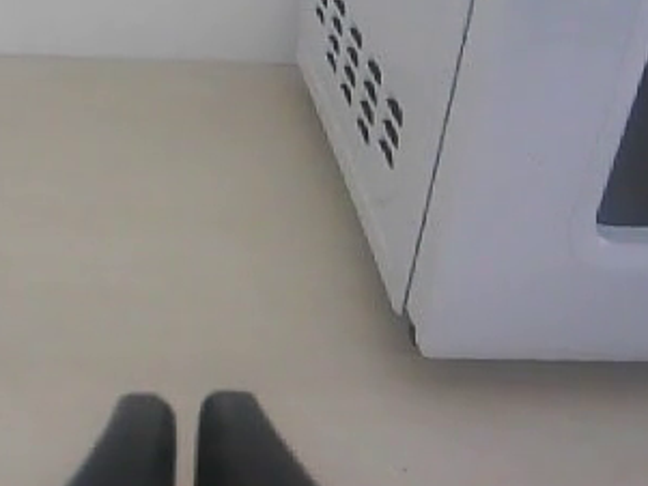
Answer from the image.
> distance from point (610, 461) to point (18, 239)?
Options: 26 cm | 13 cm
26 cm
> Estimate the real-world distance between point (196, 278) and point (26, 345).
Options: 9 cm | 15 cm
9 cm
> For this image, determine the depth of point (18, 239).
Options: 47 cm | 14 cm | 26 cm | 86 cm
47 cm
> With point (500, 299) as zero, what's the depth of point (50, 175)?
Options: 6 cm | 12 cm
12 cm
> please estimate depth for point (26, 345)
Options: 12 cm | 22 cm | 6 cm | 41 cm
41 cm
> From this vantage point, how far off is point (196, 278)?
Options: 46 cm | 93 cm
46 cm
